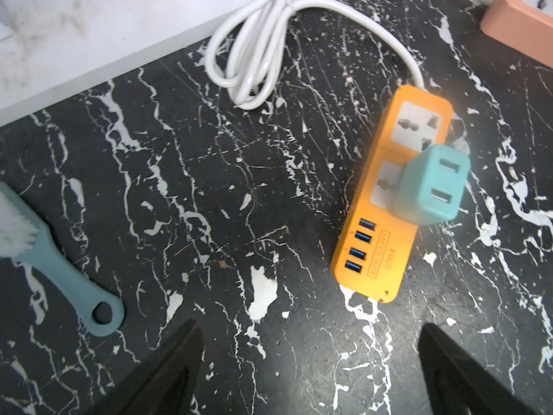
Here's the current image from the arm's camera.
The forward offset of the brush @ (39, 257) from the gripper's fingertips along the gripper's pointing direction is 9.5 cm.
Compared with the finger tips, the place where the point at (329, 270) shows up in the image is higher.
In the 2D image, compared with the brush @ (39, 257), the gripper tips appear lower.
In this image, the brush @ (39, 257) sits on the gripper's left.
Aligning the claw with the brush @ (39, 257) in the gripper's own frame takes 22.4 cm left and 4.2 cm down.
